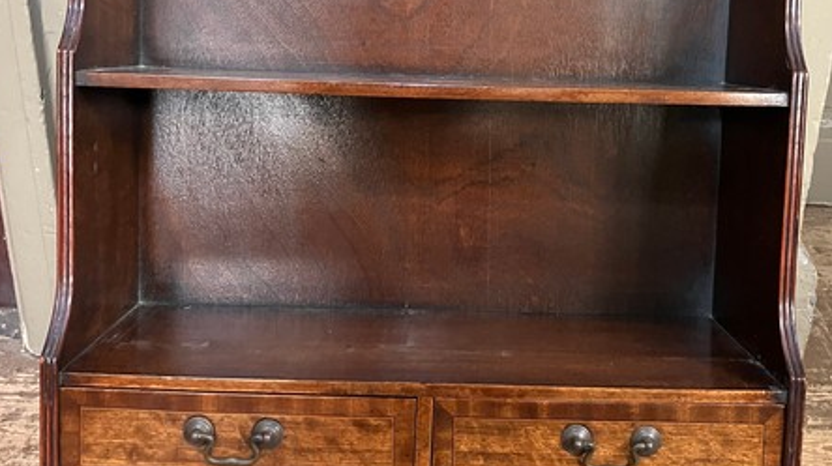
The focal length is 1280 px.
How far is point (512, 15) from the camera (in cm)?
119.4
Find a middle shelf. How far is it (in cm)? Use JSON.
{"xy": [426, 88], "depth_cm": 103.6}
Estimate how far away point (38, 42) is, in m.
1.299
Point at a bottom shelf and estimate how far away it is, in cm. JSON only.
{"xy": [411, 350], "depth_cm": 109.7}
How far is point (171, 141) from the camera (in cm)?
120.1
